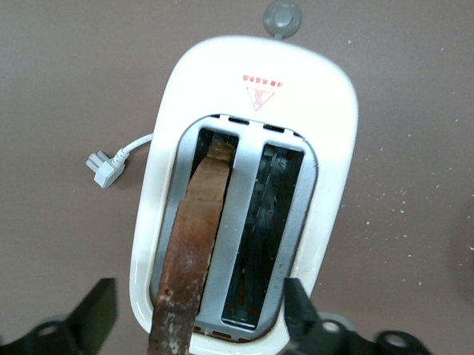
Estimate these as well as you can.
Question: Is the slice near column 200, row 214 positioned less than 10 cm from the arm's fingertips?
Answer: yes

